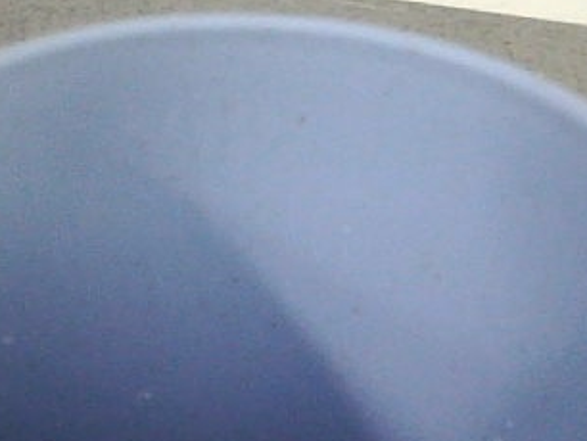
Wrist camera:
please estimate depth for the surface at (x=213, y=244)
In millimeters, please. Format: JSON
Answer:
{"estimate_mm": 121}
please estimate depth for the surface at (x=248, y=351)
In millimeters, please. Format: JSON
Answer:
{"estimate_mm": 128}
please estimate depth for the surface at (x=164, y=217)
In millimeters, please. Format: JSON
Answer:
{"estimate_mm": 117}
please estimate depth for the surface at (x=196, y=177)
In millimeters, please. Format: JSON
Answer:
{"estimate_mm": 117}
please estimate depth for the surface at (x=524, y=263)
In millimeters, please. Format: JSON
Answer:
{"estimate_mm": 105}
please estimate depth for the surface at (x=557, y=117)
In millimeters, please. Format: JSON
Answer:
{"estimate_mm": 99}
